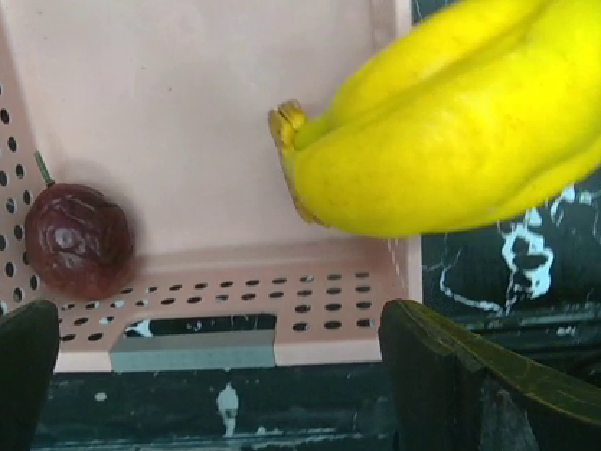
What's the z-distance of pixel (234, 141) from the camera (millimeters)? 304 mm
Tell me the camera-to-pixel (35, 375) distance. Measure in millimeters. 127 mm
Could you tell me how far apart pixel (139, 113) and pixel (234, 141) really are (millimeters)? 54 mm
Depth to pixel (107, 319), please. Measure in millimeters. 288 mm
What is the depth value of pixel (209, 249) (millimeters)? 326 mm
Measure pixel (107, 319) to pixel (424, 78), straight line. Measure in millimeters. 200 mm
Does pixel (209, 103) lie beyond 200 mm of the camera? yes
